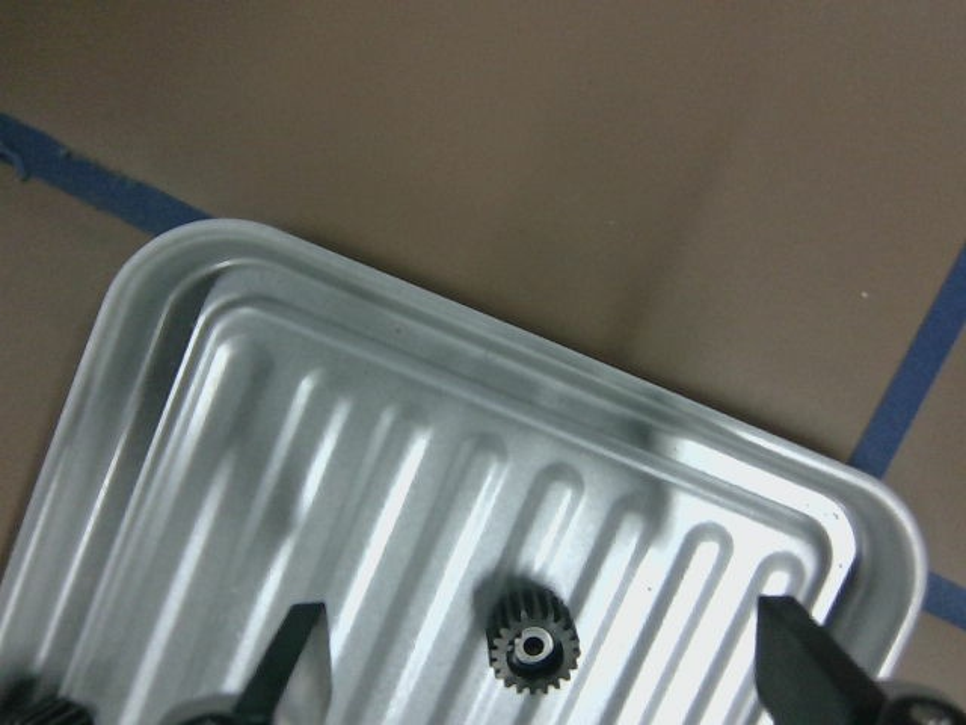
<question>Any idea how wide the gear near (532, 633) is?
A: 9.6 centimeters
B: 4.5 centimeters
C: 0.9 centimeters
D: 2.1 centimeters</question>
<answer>D</answer>
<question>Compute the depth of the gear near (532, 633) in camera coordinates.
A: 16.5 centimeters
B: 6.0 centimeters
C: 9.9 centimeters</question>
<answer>A</answer>
